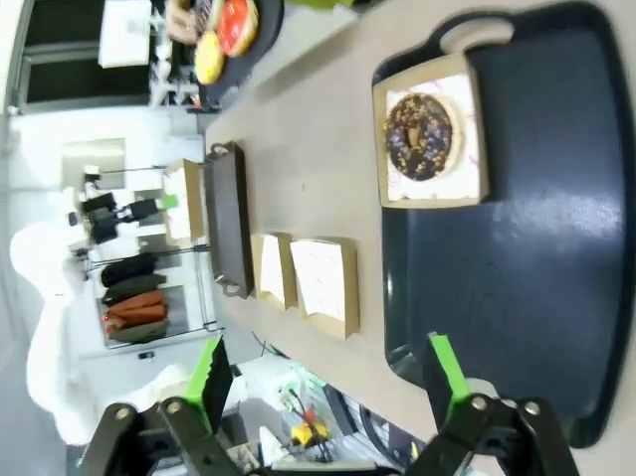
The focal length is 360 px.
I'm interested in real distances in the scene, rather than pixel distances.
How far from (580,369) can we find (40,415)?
4422 mm

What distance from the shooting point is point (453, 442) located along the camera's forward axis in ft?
0.23

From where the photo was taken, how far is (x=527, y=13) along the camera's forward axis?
0.767 ft

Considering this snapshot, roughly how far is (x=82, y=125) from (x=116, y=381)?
9.747 feet

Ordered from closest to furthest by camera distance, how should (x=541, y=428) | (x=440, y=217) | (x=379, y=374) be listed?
(x=541, y=428), (x=440, y=217), (x=379, y=374)

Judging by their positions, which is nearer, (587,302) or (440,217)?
(587,302)

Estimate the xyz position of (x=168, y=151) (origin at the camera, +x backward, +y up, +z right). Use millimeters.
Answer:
(-3853, 1005, -1721)

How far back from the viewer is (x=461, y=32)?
0.30m

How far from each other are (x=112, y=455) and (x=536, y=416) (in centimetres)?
11.1

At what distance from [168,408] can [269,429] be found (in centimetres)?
128.7

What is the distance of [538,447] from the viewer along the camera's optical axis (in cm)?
6.5

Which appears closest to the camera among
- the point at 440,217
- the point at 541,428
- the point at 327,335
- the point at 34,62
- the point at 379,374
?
the point at 541,428

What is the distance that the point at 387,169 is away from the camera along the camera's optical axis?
403 millimetres

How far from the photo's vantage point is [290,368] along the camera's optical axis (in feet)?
3.30

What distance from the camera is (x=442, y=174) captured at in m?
0.34

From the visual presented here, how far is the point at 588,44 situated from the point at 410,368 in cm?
40.4

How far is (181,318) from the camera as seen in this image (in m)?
4.04

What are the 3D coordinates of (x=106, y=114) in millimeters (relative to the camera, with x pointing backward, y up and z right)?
(-3453, 1413, -2393)

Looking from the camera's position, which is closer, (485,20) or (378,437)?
(485,20)

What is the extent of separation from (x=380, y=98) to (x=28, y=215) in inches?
165.03

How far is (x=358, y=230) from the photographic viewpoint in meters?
0.51

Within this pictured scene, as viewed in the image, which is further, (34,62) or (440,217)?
(34,62)

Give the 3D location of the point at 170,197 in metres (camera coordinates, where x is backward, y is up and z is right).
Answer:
(-0.627, 0.076, -0.272)
